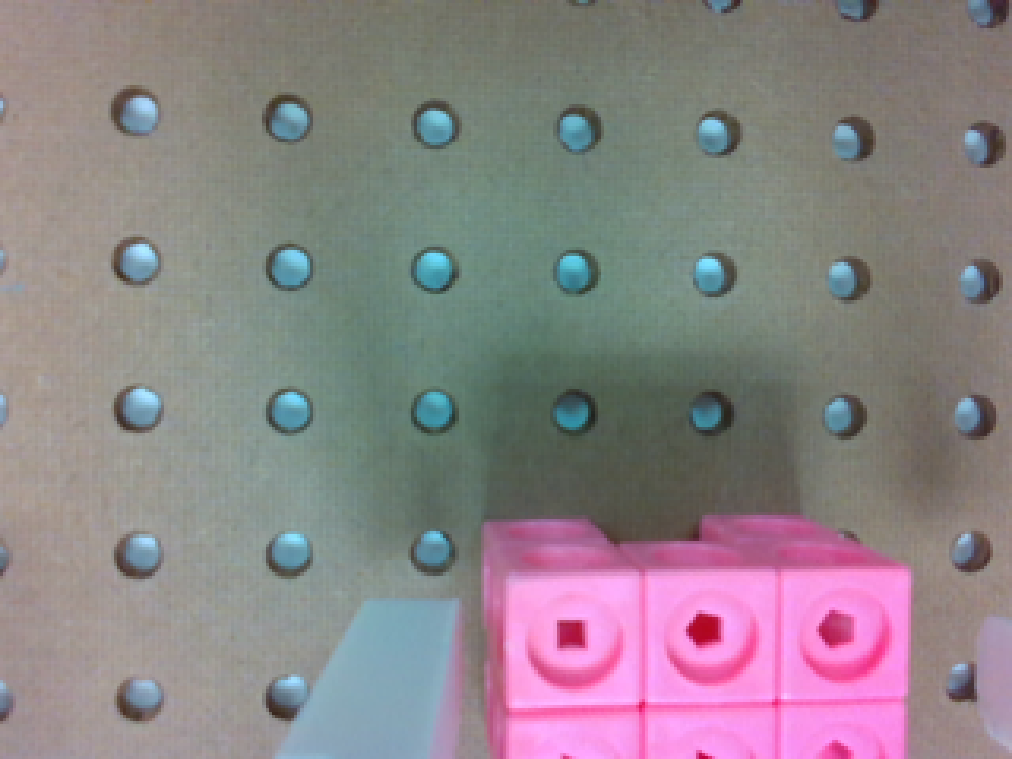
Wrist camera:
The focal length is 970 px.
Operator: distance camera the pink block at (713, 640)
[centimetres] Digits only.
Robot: 14.3
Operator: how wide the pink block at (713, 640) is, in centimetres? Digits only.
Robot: 1.9
